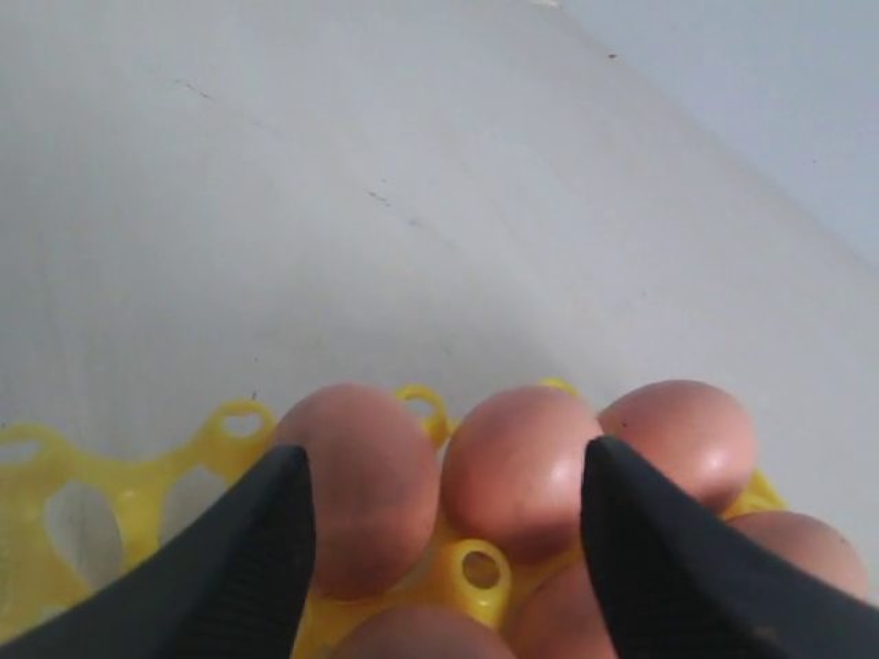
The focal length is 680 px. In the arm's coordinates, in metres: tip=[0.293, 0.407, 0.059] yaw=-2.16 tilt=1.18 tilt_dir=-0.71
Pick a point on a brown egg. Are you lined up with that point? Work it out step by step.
Brown egg: pixel (367, 446)
Going straight down, the gripper lands at: (384, 591)
Error right in the image ~ -0.012 m
Error up in the image ~ 0.021 m
Image right, in the arm's axes = (cos(yaw), sin(yaw)) = (cos(-2.16), sin(-2.16)) = (-0.556, -0.831)
Image up, in the arm's axes = (-sin(yaw), cos(yaw)) = (0.831, -0.556)
Move = error right * image right + error up * image up = -0.012 * (-0.556, -0.831) + 0.021 * (0.831, -0.556) = (0.024, -0.002) m
Target = tip + move = (0.293, 0.407) + (0.024, -0.002) = (0.317, 0.405) m
Length of the move = sqrt(0.024**2 + (-0.002)**2) = 0.024 m
Lined up (within 0.02 m)? 0.024 >= 0.02, so no
